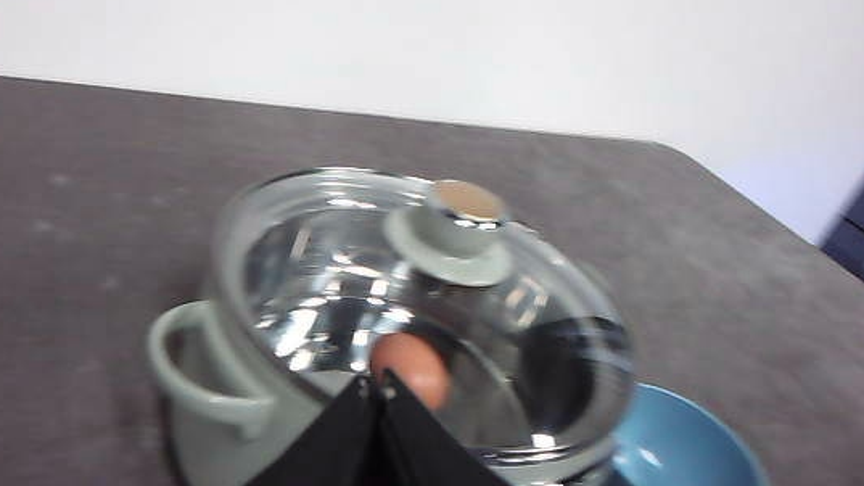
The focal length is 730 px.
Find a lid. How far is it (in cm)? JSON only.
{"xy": [337, 259], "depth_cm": 46.9}
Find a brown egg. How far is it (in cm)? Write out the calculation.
Pixel: (404, 353)
Endpoints: (375, 342), (449, 388)
Span in pixels = sqrt((449 - 375)**2 + (388 - 342)**2) = 87 px
True span ~ 5.3 cm
Distance = focal length * true span / span in pixels = 730 * 5.3 / 87 = 44.5 cm
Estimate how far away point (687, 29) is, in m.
1.10
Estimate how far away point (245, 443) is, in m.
0.33
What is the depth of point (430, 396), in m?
0.43
